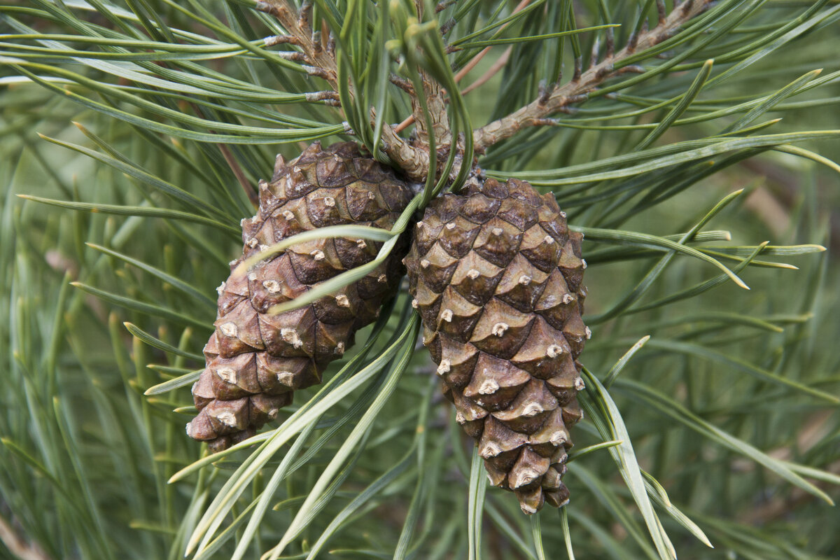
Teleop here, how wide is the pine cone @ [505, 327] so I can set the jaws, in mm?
24 mm.
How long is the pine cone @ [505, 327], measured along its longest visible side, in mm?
51 mm.
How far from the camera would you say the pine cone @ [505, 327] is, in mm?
132 mm.
